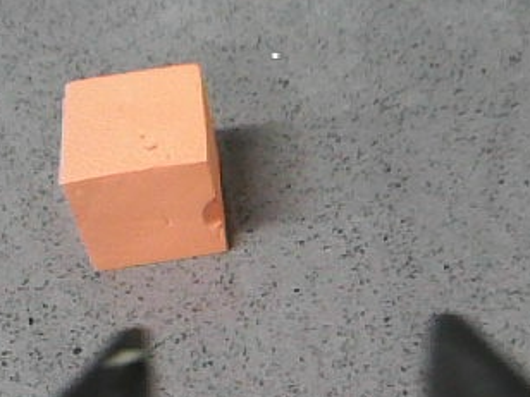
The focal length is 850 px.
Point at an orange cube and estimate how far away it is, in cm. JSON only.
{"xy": [140, 177], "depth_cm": 33.4}
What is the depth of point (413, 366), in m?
0.332
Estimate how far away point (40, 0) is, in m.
0.512
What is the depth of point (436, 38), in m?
0.460
